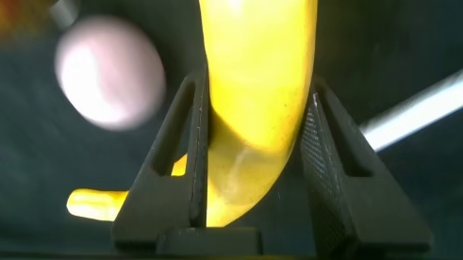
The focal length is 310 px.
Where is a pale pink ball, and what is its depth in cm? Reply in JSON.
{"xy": [108, 63], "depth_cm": 18.4}
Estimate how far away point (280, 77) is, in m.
0.09
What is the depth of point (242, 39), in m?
0.09
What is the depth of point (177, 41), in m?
0.22
